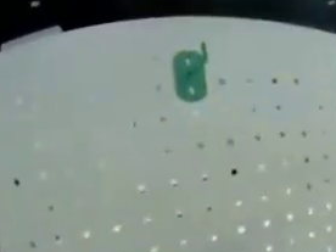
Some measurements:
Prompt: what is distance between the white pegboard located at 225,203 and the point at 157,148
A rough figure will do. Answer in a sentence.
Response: The white pegboard located at 225,203 and the point at 157,148 are 7 centimeters apart.

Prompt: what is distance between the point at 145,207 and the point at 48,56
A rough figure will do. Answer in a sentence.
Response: The point at 145,207 and the point at 48,56 are 15 centimeters apart.

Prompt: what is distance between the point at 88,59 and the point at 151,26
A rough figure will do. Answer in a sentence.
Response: The point at 88,59 and the point at 151,26 are 6 centimeters apart.

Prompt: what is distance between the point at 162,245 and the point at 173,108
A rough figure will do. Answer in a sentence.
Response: The point at 162,245 and the point at 173,108 are 11 centimeters apart.

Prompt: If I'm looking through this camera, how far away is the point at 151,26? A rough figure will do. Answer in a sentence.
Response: The point at 151,26 lies at roughly 21 centimeters from the camera.

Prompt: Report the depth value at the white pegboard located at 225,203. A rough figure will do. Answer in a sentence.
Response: The picture puts the white pegboard located at 225,203 at a depth of 21 centimeters.

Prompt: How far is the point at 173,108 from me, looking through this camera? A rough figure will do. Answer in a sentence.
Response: The scene depth at the point at 173,108 is 21 centimeters.

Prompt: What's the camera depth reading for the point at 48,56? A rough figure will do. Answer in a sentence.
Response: The range from the camera to the point at 48,56 is 20 centimeters.

